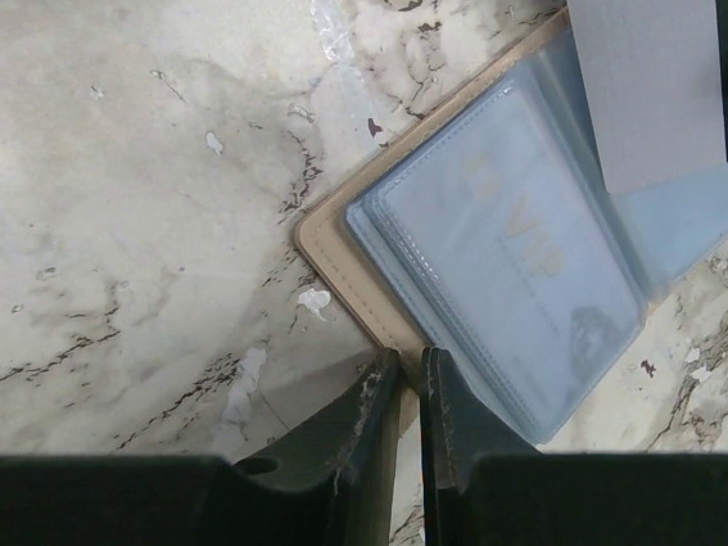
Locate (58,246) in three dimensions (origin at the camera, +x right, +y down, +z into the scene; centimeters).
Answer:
(-6.1, -0.5, 12.2)

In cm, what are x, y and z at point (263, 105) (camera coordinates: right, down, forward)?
(-2.3, -3.8, 13.4)

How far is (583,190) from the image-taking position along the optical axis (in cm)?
16.1

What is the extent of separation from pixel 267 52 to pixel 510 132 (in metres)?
0.07

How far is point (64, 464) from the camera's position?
1.43 inches

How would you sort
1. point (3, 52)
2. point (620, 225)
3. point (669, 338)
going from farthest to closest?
1. point (669, 338)
2. point (620, 225)
3. point (3, 52)

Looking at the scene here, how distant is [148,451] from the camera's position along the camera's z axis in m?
0.13

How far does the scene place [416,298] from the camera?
0.14m

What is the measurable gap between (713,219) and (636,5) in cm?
8.5

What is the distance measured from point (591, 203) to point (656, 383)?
0.08 metres

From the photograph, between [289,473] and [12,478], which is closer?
[12,478]

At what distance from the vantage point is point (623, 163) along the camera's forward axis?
0.518 ft

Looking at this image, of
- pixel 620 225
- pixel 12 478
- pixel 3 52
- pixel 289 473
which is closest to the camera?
pixel 12 478

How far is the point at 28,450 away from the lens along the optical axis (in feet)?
0.41

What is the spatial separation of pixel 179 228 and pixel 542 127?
99 mm

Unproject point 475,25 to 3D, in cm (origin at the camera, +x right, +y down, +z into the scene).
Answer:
(3.1, -6.8, 15.1)

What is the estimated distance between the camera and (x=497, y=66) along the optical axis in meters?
0.15

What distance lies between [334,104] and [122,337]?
0.237 feet

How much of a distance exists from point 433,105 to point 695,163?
0.08 m

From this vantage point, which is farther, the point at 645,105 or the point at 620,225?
the point at 620,225

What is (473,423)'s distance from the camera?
0.09 meters

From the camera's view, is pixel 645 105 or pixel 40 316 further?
pixel 645 105

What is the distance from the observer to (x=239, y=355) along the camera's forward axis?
0.454ft
